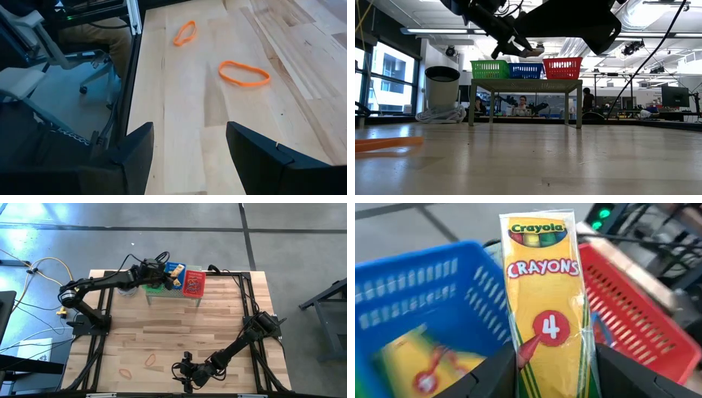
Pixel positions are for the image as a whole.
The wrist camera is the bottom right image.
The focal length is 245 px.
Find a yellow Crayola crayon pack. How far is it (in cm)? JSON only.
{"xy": [543, 306], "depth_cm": 9.8}
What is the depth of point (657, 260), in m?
2.472
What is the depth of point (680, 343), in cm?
22.4
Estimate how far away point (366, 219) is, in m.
1.605
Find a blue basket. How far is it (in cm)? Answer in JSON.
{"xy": [402, 297], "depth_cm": 17.7}
